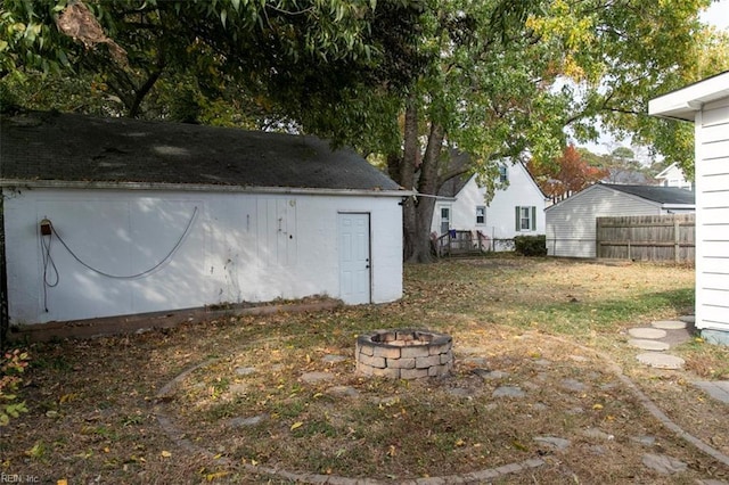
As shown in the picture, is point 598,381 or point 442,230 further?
point 442,230

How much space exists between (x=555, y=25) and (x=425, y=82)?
3.90 m

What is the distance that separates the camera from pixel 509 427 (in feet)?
13.3

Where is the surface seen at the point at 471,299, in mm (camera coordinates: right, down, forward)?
(2408, 1301, 11180)

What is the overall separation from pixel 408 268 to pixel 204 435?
14542 millimetres

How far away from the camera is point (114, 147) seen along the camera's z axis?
9453mm

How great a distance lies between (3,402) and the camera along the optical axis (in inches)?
194

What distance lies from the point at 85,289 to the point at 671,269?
58.4 feet

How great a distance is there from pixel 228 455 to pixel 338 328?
469 centimetres

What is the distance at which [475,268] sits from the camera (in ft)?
61.2

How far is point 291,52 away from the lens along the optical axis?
23.7ft

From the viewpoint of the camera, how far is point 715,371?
18.1 feet

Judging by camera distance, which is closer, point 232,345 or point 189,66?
point 232,345

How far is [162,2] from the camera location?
19.0 ft

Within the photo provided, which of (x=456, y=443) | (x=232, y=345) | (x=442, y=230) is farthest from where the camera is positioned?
(x=442, y=230)

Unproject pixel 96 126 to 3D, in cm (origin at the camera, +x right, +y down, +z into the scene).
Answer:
(-549, -237, 1012)

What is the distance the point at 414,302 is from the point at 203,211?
4979 millimetres

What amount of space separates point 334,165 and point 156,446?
29.0ft

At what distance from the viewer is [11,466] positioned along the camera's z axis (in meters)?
3.46

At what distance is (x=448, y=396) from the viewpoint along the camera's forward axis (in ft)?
15.5

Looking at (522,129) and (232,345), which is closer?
(232,345)

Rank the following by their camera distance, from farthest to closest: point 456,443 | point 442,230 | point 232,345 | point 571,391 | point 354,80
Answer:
1. point 442,230
2. point 354,80
3. point 232,345
4. point 571,391
5. point 456,443

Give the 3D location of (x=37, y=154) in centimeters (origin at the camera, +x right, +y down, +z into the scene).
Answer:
(-557, -150, 841)
